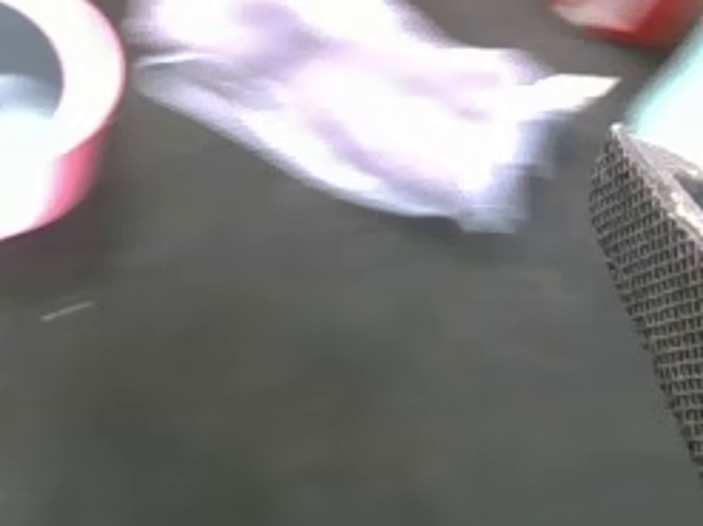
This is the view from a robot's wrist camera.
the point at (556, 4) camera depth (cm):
47.7
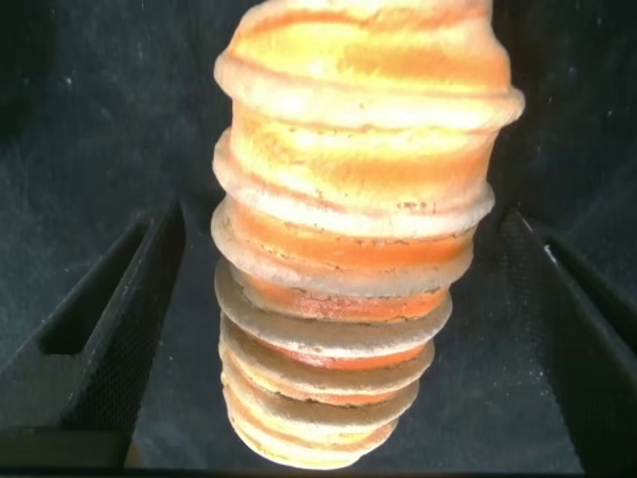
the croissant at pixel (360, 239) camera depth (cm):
8.3
